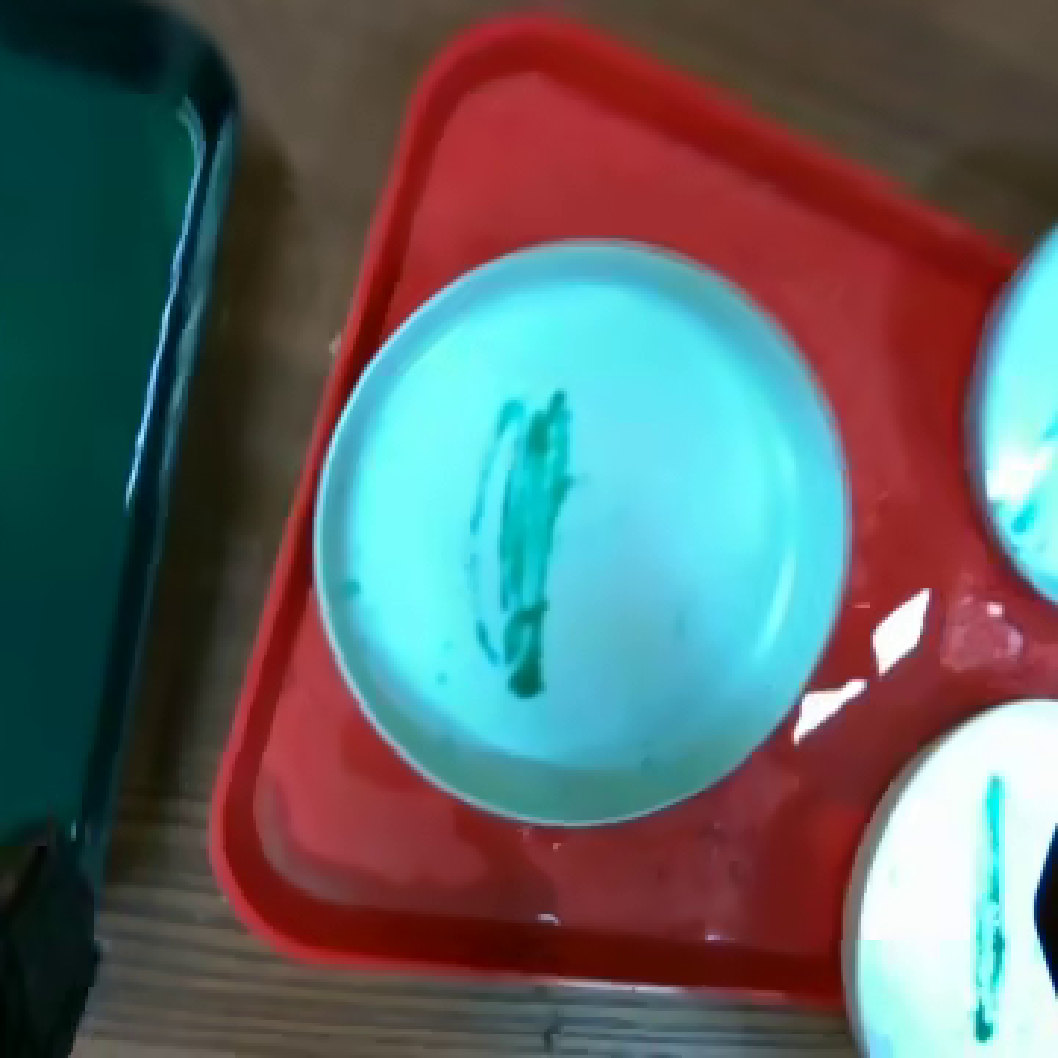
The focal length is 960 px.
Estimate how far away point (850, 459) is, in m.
0.368
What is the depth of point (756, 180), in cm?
34.6
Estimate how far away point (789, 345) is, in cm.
33.2
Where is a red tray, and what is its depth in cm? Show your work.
Location: (568, 145)
Opposite edges: (644, 982), (864, 174)
Size in the image = sqrt((864 - 644)^2 + (982 - 174)^2) = 837 px
Physical size ≈ 30.4 cm
Depth = focal length * physical size / size in the image = 960 * 30.4 / 837 = 34.9 cm
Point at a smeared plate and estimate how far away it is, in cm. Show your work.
Location: (580, 501)
Opposite edges: (581, 242), (581, 824)
Size in the image = 824 - 242 = 582 px
Physical size ≈ 19.1 cm
Depth = focal length * physical size / size in the image = 960 * 19.1 / 582 = 31.5 cm
